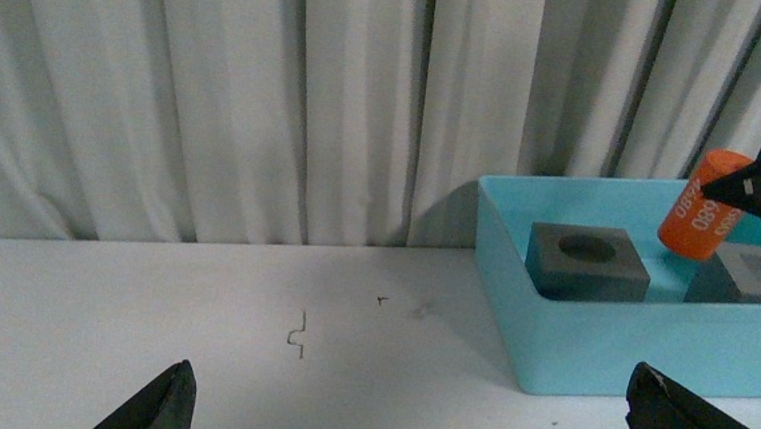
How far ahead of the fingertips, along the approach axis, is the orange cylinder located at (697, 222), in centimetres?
29.9 cm
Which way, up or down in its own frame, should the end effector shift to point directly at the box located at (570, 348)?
Down
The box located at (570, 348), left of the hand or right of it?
Right
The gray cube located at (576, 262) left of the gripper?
No
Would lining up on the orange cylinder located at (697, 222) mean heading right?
Yes
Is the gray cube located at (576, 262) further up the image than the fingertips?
Yes
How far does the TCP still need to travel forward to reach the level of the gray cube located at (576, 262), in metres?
0.327 m
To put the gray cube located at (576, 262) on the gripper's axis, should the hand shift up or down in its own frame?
Down
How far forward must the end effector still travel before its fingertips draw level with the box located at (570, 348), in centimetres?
24.5 cm
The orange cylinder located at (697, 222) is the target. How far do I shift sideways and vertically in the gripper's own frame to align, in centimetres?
26.6 cm to the right, 11.7 cm down
